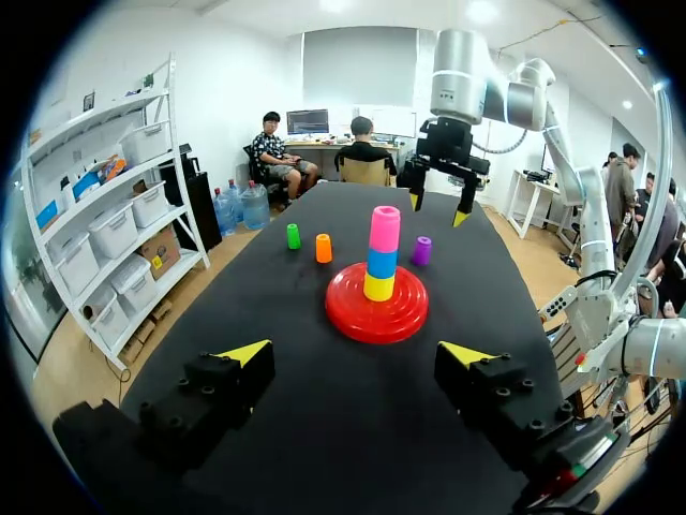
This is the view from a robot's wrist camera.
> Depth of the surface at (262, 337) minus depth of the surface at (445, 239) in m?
Approx. -0.252 meters.
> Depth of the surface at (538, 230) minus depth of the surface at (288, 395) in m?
Approx. 2.089 meters.
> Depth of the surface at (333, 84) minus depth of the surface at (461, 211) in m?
Approx. 2.138 meters.
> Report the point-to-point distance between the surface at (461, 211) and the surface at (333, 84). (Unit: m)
Approx. 3.298 meters.
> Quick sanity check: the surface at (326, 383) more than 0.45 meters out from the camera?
No.
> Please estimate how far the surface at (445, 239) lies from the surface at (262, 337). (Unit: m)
Approx. 0.489 meters.
